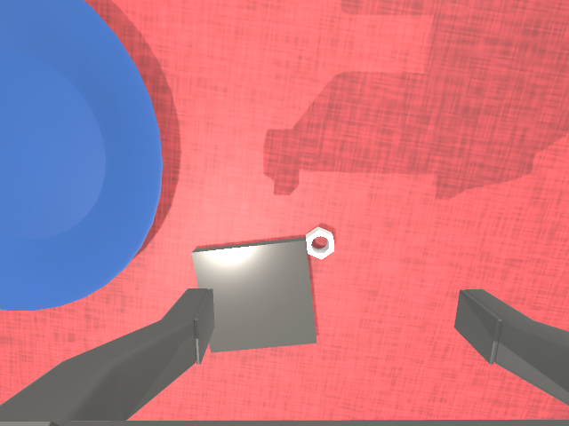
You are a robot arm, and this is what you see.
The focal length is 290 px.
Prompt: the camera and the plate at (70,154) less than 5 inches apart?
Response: Nope

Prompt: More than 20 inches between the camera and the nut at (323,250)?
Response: Nope

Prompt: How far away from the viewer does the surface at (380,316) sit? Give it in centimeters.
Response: About 23.1 centimeters

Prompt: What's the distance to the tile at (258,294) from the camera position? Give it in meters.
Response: About 0.221 meters

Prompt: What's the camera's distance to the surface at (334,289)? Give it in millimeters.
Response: About 227 millimeters

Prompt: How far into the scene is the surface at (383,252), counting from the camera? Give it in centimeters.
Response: About 22.0 centimeters

